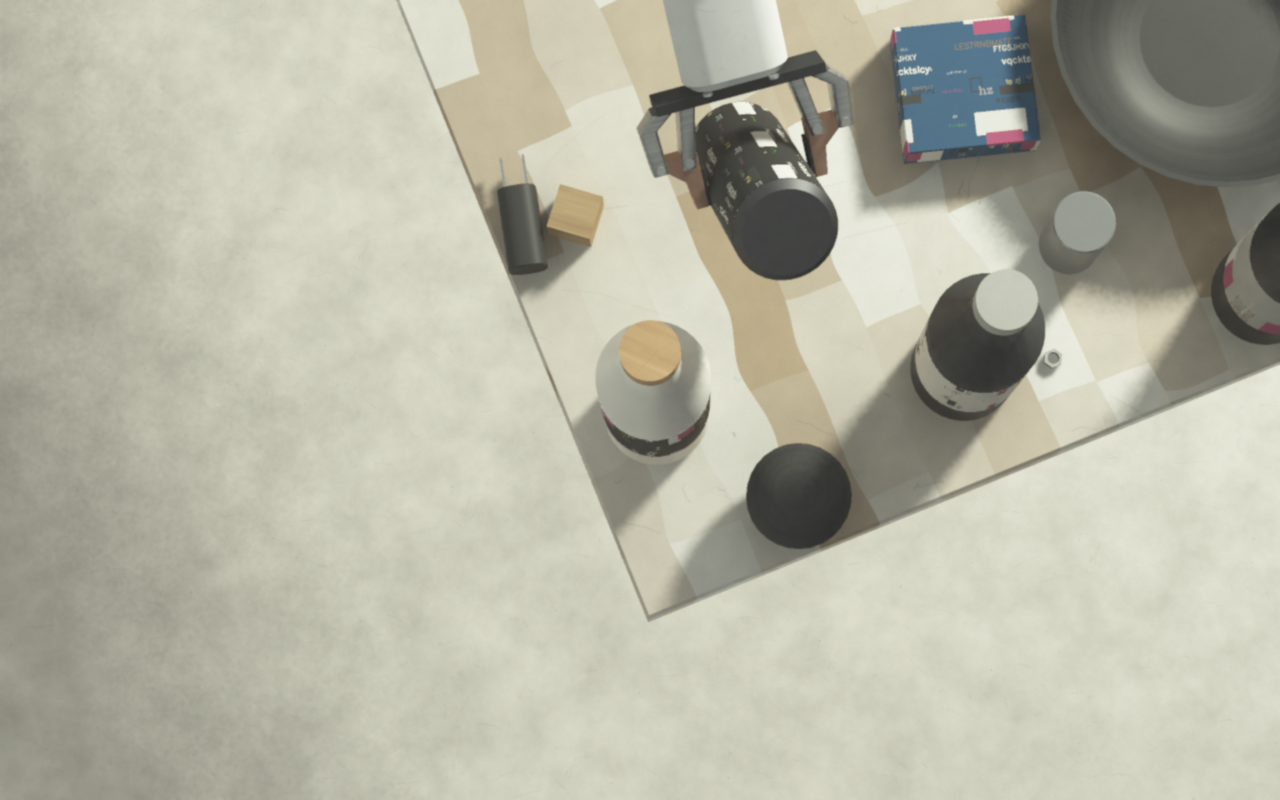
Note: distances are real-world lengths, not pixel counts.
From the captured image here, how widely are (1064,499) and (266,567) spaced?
0.693 metres

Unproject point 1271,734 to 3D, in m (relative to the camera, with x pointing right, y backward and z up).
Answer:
(0.539, -2.420, -0.285)

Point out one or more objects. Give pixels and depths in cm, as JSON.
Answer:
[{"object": "bottle", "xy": [978, 344], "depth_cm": 143.0}, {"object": "cylinder", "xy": [1077, 232], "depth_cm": 154.8}]

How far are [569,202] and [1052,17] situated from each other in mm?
289

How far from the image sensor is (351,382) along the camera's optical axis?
8.129 ft

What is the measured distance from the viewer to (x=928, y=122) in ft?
5.242

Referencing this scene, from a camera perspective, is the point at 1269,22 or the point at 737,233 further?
the point at 1269,22

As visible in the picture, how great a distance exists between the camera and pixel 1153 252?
5.291 ft

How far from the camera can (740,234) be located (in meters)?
1.379

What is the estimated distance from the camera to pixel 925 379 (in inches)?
60.87

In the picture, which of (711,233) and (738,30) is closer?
(738,30)

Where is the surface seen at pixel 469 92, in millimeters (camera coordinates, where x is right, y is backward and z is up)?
(-98, -1634, 177)

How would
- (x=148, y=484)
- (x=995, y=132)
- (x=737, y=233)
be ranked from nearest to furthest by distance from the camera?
(x=737, y=233) < (x=995, y=132) < (x=148, y=484)

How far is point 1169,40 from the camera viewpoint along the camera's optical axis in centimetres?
162.5

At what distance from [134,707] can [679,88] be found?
3.921 feet

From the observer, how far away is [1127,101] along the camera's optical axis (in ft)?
5.294

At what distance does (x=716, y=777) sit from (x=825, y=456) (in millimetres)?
918

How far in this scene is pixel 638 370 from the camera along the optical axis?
1376mm
